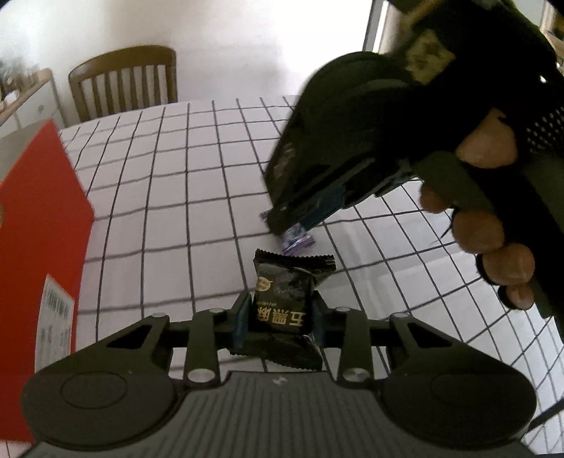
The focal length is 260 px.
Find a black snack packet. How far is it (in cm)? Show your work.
Location: (286, 282)
Opposite edges: (289, 333), (295, 256)
Apparent span = sqrt((295 - 289)^2 + (333 - 256)^2) = 77 px
True span ≈ 3.9 cm
Distance from the camera = focal length * true span / apparent span = 260 * 3.9 / 77 = 13.2 cm
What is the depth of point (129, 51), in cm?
62.3
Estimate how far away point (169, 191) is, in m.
0.231
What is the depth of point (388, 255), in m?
0.207
